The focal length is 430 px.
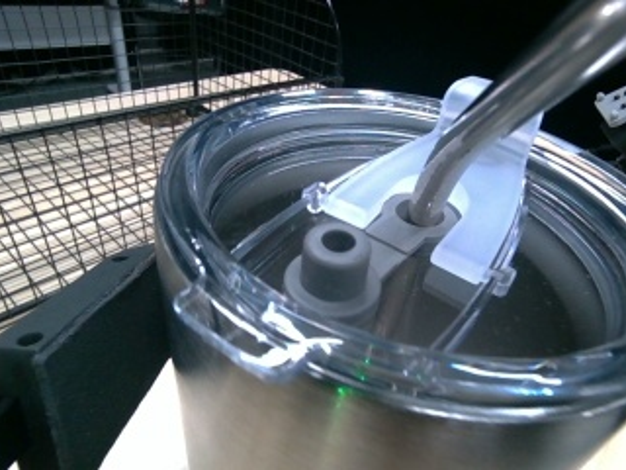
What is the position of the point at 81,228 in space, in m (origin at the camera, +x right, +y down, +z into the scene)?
(-0.163, -0.005, 0.314)

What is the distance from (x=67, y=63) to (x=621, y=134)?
2496 mm

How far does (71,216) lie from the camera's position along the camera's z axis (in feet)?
1.05

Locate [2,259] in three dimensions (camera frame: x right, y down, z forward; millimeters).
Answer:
(-193, 15, 280)

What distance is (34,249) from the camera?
0.954 feet

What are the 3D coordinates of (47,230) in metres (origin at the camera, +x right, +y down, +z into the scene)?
(-0.182, -0.003, 0.307)

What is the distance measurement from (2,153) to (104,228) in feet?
0.51

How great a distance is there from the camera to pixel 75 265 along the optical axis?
28.2 centimetres

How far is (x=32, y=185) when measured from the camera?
34.7 centimetres

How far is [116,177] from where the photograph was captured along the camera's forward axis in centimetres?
37.3

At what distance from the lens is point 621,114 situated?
0.29m

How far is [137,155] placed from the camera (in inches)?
16.01

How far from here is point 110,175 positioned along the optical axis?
1.230ft

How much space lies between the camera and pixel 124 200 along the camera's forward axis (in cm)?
34.6
